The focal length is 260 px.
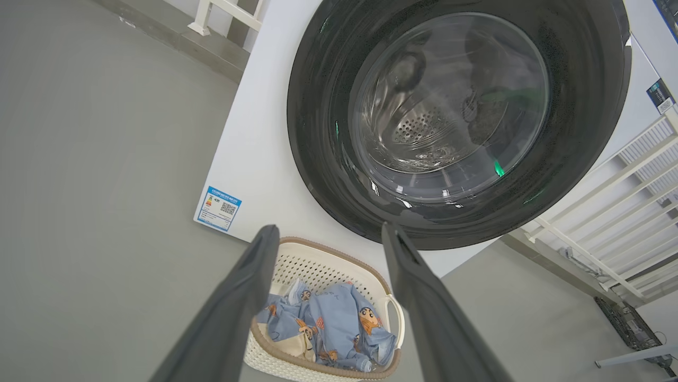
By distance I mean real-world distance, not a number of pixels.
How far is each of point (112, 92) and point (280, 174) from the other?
1.971ft

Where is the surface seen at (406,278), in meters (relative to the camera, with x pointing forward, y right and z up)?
(0.087, 0.023, -0.030)

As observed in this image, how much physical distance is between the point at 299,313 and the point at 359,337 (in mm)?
120

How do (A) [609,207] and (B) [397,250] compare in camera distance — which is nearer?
(B) [397,250]

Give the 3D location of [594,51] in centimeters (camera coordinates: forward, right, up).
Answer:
(31.5, 32.5, 17.1)

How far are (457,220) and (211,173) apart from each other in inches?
17.93

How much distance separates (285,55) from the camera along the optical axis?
13.78 inches

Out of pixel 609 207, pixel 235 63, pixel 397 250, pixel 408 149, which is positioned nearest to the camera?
pixel 397 250

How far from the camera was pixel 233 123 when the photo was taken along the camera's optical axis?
1.349 ft

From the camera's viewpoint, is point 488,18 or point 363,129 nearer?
point 488,18

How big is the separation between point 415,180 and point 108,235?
567 mm

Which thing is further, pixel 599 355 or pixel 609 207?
pixel 609 207

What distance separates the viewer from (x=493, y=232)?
19.09 inches

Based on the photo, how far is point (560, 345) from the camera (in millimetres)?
1100

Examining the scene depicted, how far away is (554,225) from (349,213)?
1712mm

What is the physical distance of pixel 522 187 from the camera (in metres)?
0.44

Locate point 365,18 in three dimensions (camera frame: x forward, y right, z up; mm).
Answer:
(304, 33, 196)

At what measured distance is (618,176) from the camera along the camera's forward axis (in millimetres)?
1325

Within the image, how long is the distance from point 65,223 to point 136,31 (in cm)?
88.8

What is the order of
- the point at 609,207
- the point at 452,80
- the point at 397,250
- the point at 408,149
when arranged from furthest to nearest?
1. the point at 609,207
2. the point at 408,149
3. the point at 452,80
4. the point at 397,250

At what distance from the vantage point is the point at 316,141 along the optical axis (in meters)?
0.40

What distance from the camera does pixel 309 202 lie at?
1.658ft

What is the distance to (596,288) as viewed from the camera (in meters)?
1.75
